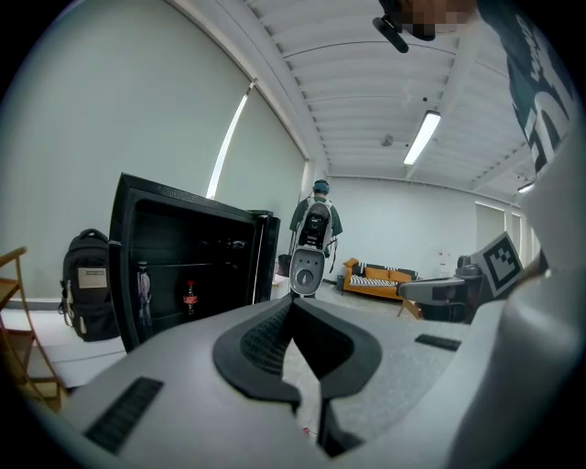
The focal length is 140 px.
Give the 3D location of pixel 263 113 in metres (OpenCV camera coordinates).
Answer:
(-0.332, -1.371, 1.285)

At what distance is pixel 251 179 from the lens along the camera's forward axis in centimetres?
135.0

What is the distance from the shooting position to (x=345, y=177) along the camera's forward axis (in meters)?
3.315

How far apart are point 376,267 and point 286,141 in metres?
3.083

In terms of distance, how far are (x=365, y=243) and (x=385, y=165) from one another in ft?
6.155

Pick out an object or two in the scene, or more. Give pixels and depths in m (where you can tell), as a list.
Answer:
- backpack [89, 284]
- red-labelled soda bottle [189, 299]: 0.437 m

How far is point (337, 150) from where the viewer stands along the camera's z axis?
2590 mm

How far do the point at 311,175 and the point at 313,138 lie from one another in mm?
685

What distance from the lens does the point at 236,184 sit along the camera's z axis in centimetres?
118.6

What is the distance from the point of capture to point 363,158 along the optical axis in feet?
8.566

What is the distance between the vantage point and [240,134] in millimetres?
1092

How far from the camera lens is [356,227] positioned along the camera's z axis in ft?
10.142

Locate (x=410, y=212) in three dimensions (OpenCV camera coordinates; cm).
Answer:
(274.0, -45.6, 259.7)

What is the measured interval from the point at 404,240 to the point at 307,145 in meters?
2.883

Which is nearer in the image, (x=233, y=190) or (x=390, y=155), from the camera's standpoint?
(x=233, y=190)

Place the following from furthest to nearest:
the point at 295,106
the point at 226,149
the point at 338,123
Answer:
the point at 338,123 → the point at 295,106 → the point at 226,149

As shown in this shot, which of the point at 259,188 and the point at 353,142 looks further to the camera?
the point at 353,142

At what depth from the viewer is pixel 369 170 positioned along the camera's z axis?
2.965 meters
